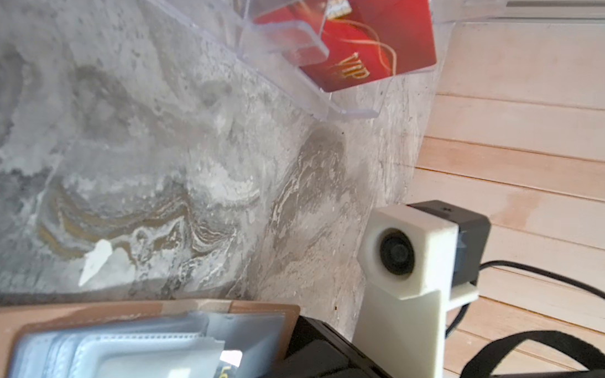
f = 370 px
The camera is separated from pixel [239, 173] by 6 inches.
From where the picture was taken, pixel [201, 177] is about 5 inches away.
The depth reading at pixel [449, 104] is 29 inches.
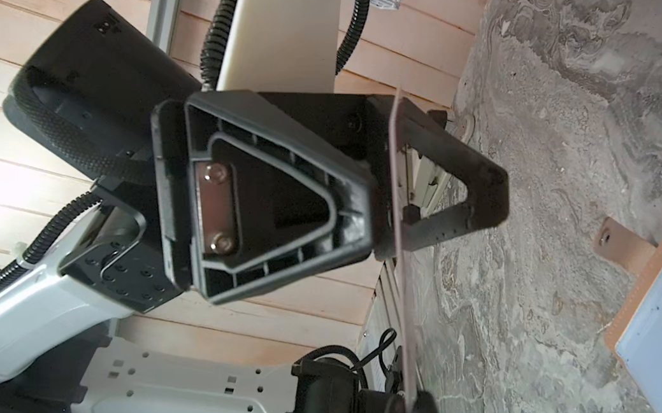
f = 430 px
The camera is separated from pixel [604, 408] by 9 inches.
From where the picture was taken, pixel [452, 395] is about 17 inches away.
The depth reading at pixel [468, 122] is 21 inches.
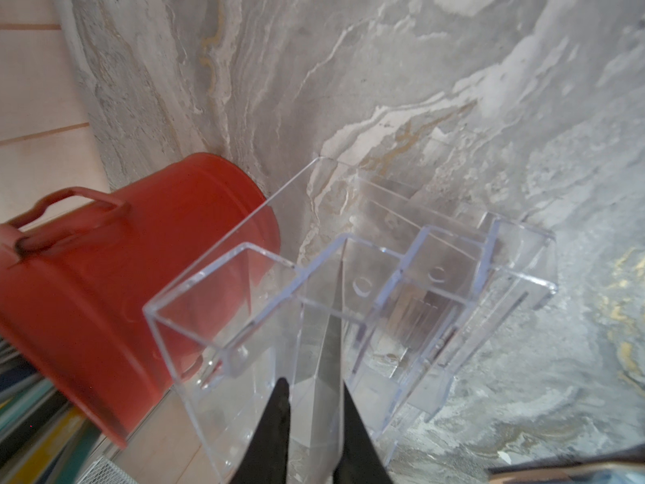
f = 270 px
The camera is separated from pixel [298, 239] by 7 inches.
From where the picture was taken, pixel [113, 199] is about 4 inches away.
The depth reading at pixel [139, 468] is 20 inches.
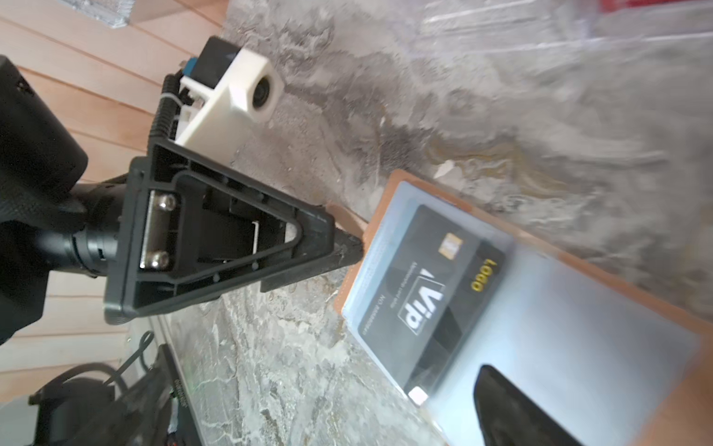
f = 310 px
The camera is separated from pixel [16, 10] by 14 inches.
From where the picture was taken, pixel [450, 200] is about 7 inches away.
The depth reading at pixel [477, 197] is 7 inches.
